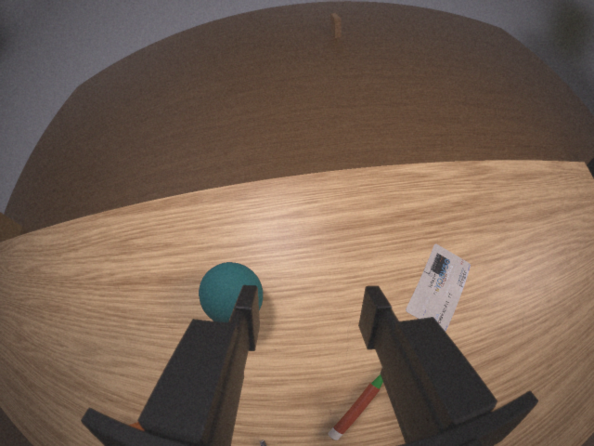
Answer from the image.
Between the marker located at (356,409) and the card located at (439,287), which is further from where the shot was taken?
The card lies farther out.
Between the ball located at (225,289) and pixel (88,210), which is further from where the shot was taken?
Pixel (88,210) lies farther out.
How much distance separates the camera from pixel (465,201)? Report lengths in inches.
It's 10.3 in away.
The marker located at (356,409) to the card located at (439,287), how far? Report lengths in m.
Around 0.150 m.
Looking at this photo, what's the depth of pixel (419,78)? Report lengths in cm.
Around 146.9 cm.
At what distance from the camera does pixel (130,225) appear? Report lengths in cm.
Somewhere near 30.5 cm.
